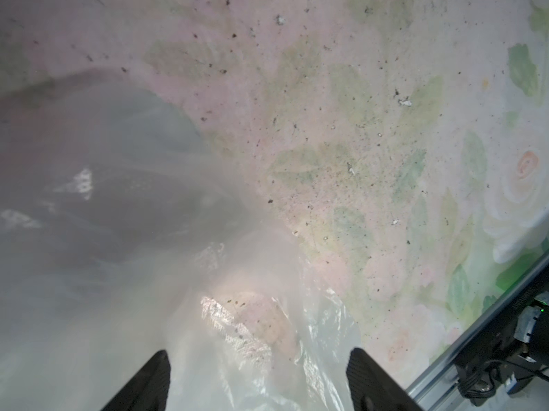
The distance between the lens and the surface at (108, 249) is 4.3 in.
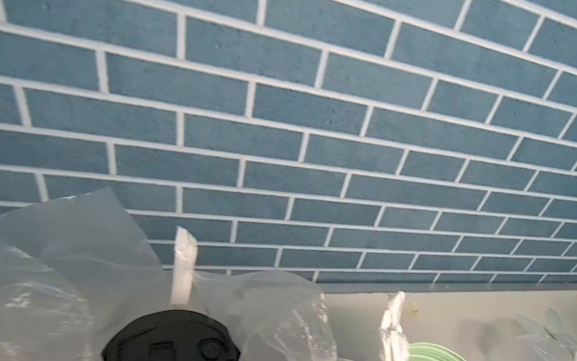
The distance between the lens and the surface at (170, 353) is 10.5 in.
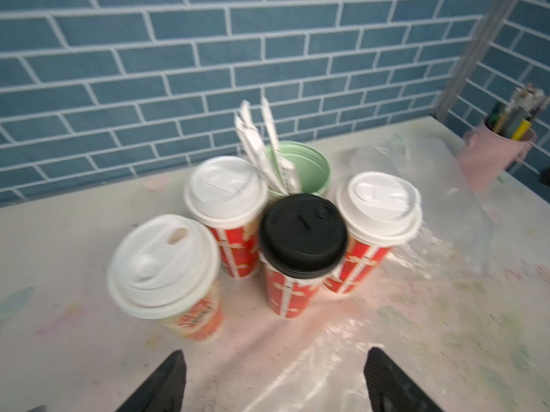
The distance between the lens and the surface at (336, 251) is 8.1 in.
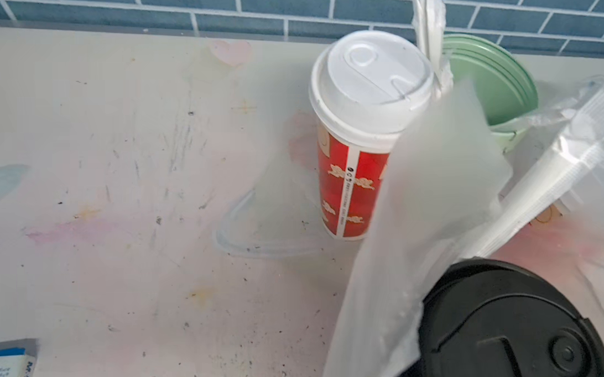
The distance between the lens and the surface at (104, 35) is 20.4 in.
